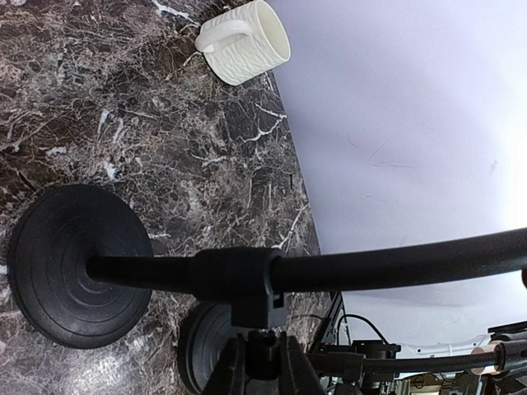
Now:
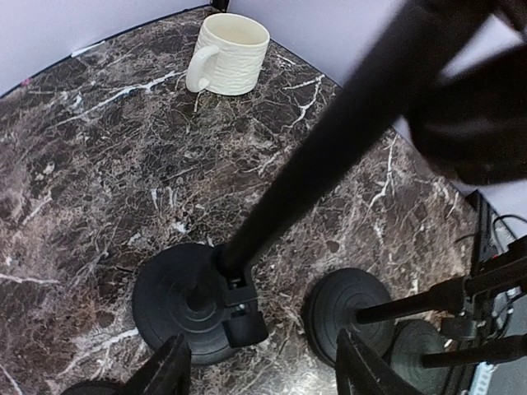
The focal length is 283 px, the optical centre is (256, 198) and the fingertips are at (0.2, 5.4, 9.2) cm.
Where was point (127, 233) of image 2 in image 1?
[53, 139]
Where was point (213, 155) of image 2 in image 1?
[176, 119]
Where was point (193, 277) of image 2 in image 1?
[101, 237]
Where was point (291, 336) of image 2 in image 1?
[165, 345]
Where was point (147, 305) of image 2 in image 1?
[38, 245]
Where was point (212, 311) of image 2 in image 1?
[108, 286]
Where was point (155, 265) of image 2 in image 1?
[65, 197]
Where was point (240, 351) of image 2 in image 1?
[113, 344]
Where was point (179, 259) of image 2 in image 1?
[95, 206]
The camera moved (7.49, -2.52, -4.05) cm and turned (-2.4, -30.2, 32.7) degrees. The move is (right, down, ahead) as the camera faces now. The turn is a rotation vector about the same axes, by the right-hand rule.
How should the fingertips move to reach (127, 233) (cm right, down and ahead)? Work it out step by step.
In image 1: (53, 139)
Lens distortion: too large to triangulate
Depth by eye ≈ 25.0 cm
Right of the camera ≈ -12.4 cm
Down from the camera ≈ 3.3 cm
Offset = (right, down, depth) - fingertips = (-12.4, 3.3, 25.0) - (0.2, 5.4, 9.2) = (-12.6, -2.1, 15.8) cm
Between the fingers? no
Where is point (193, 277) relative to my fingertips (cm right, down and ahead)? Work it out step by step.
In image 1: (101, 237)
Lens distortion: significant, but it mostly cancels in the depth
Corrected for the turn = (101, 237) rotated by (2.4, 30.2, -32.7) degrees = (293, 252)
Parallax in x = 293 - 193 = 100 px
Pixels from centre = 293 - 256 = 37 px
Depth = (focal length * move right - pixels from centre * move ahead) / parallax = (283 * 7.49 - 37 * (-4.05)) / 100 = (2119.67 - (-149.85)) / 100 = 2269.52 / 100 = 22.7 cm
Right of the camera ≈ -5.3 cm
Down from the camera ≈ 6.6 cm
Offset = (right, down, depth) - fingertips = (-5.3, 6.6, 22.7) - (0.2, 5.4, 9.2) = (-5.5, 1.2, 13.5) cm
Between the fingers? no
